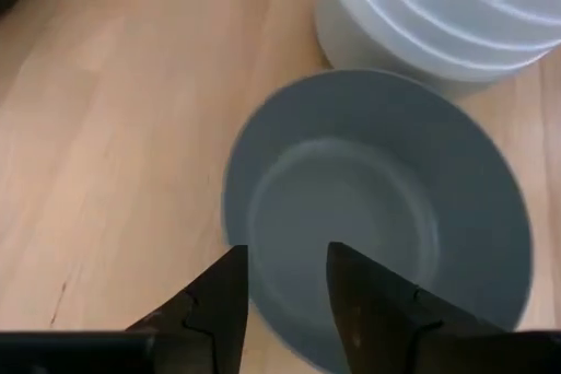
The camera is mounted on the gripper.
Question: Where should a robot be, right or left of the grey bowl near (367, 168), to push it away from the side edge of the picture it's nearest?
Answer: right

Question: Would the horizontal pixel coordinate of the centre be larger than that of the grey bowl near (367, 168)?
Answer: no

